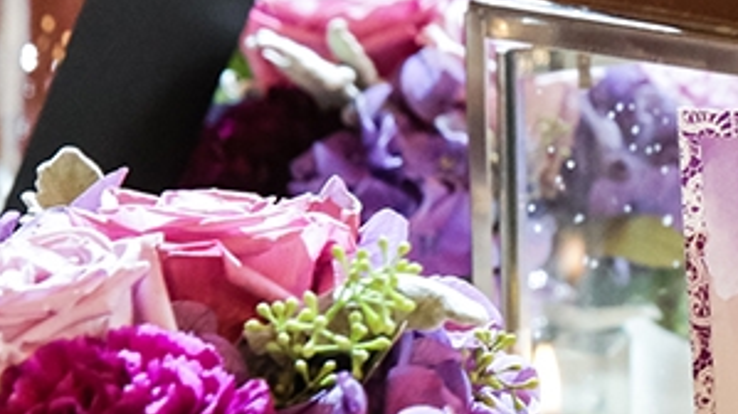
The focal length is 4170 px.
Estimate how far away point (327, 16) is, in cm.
137.1
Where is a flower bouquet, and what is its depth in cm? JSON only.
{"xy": [408, 117], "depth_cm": 136.0}
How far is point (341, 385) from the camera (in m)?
0.972
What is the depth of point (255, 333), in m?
0.987
